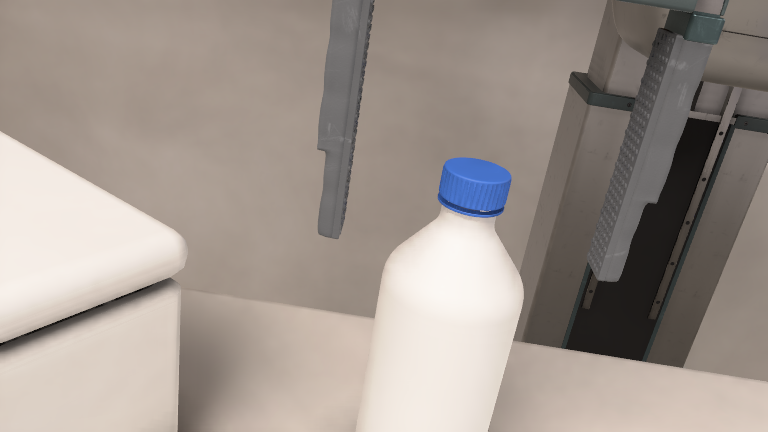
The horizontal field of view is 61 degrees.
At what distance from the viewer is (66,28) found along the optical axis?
1533 millimetres

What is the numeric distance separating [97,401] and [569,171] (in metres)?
0.649

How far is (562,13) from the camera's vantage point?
1.452m

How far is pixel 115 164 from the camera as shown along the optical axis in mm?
1665

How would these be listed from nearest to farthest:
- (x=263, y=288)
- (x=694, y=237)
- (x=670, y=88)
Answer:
1. (x=670, y=88)
2. (x=694, y=237)
3. (x=263, y=288)

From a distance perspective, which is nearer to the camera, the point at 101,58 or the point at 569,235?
the point at 569,235

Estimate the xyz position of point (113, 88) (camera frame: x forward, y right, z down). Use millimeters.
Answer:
(1585, -652, -307)

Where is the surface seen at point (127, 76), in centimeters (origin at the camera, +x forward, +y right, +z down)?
(157.0, -61.3, -33.3)

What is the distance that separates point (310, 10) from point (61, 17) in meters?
0.583

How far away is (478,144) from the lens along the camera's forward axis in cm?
158.5

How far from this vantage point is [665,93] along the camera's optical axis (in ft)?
0.940

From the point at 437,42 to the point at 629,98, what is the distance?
774 mm

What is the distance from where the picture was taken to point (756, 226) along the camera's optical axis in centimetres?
162.6

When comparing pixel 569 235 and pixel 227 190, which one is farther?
pixel 227 190

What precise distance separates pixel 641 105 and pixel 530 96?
126.7cm

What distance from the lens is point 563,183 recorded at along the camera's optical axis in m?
0.845

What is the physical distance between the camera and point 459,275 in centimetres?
31.9

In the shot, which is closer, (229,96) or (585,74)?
(585,74)

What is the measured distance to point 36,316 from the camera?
0.896 ft

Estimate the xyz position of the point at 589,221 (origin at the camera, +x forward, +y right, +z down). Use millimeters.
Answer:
(851, 266, 7)

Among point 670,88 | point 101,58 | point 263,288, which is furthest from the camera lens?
point 263,288

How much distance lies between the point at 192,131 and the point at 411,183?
554mm

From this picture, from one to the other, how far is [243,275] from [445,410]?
149.3 cm
